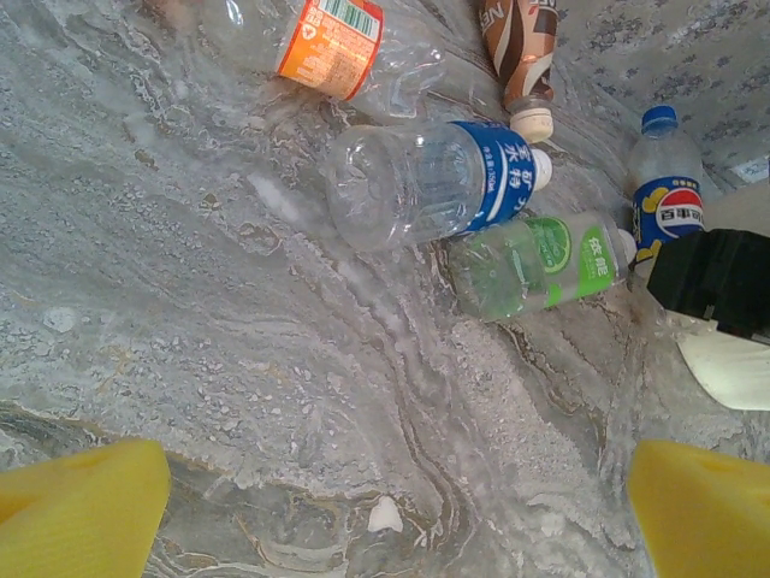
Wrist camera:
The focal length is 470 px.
If something struck the brown-label bottle at (517, 27) on its left as seen in the photo, would the brown-label bottle at (517, 27) move toward the edge or the middle of the frame?
Answer:
The edge.
If someone behind the camera can't find the brown-label bottle at (517, 27), should I say check to the left or right of the orange-label bottle at (332, 48)?
Answer:
Right.
